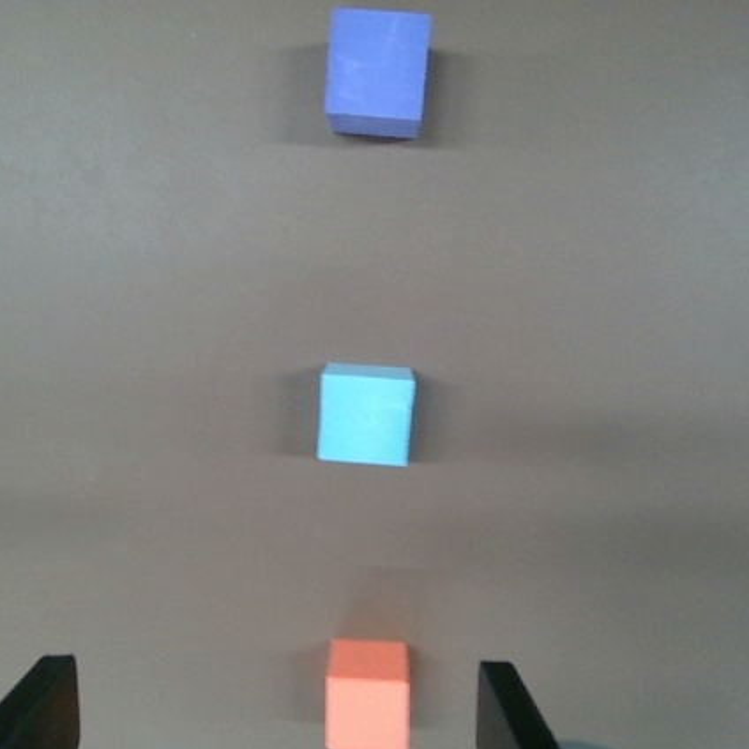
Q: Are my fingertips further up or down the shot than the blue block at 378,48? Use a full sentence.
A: The fingertips are further down in the shot.
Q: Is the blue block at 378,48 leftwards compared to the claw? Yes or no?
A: No
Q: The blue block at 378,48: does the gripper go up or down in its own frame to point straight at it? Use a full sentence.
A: For pointing at the blue block at 378,48, the required vertical shift in the tool frame is up.
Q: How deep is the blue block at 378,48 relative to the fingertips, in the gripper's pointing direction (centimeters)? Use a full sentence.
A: Depth-wise, along the approach, the blue block at 378,48 lies in front of the fingers by 28.3 centimeters.
